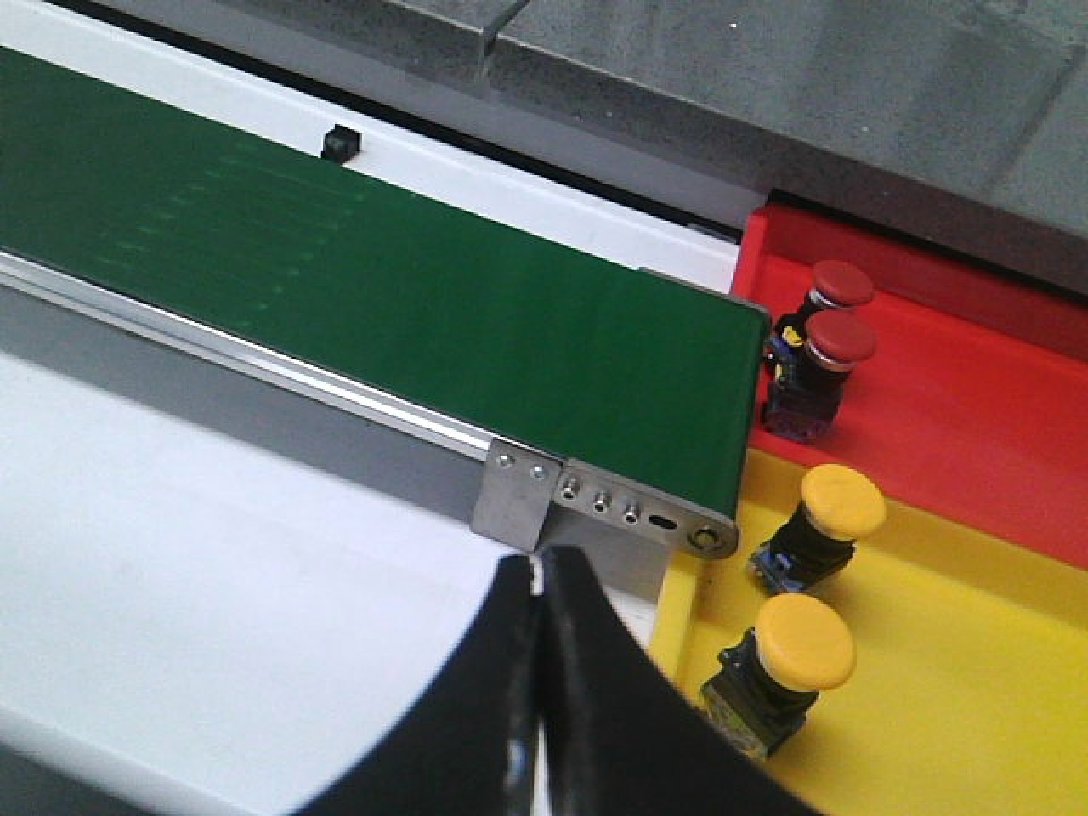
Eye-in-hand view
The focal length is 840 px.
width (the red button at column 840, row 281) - 0.03m
